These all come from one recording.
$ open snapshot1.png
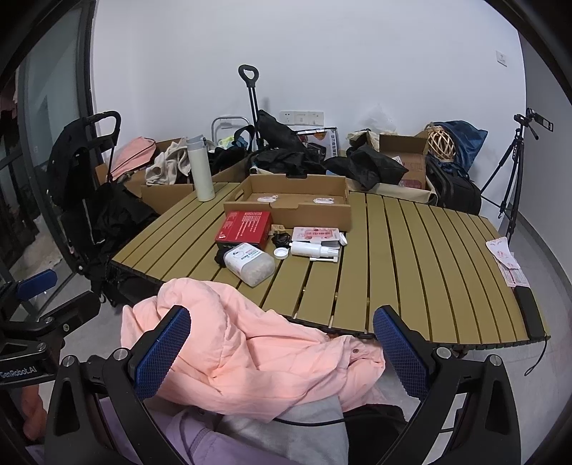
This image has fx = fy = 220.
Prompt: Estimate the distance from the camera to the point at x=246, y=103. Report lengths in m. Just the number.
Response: 1.131

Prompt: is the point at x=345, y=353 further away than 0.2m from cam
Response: Yes

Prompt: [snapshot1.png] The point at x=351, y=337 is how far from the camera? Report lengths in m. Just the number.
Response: 0.306

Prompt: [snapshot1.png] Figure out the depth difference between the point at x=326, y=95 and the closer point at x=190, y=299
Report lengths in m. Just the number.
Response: 0.726

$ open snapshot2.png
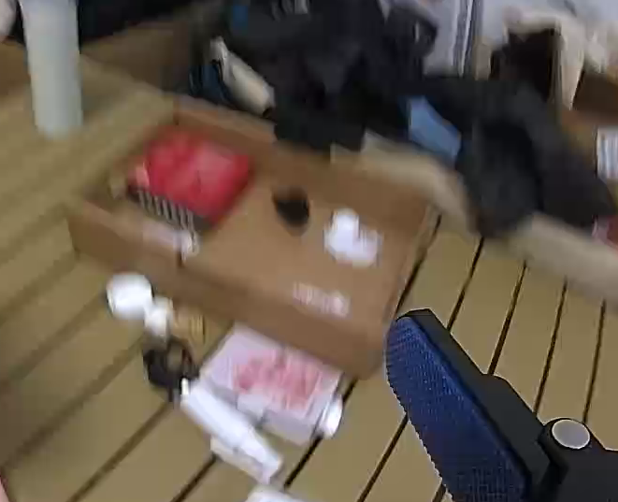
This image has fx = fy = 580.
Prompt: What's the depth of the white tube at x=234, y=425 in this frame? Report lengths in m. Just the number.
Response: 0.433

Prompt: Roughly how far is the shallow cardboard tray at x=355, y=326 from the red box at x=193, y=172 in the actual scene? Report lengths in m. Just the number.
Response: 0.259

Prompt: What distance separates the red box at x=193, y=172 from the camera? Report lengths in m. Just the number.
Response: 0.608

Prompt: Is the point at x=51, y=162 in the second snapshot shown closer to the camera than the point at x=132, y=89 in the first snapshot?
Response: Yes

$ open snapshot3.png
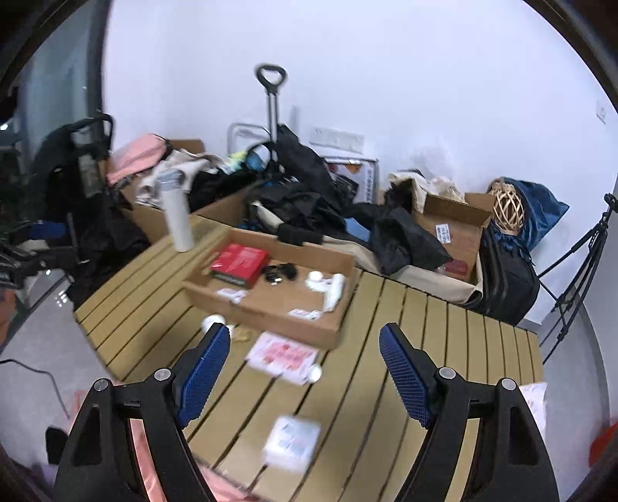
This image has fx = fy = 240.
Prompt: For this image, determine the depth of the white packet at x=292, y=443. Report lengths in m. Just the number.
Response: 0.246

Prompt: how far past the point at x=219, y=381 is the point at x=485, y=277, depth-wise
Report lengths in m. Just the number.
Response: 0.191

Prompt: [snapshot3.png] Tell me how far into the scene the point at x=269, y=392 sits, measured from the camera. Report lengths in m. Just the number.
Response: 0.340

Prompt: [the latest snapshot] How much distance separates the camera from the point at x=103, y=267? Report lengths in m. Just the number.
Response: 0.714

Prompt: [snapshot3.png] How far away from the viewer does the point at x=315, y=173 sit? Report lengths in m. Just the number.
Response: 0.845

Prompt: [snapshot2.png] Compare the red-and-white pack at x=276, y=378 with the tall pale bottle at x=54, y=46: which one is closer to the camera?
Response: red-and-white pack

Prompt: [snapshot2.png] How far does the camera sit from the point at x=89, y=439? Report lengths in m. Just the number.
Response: 0.420

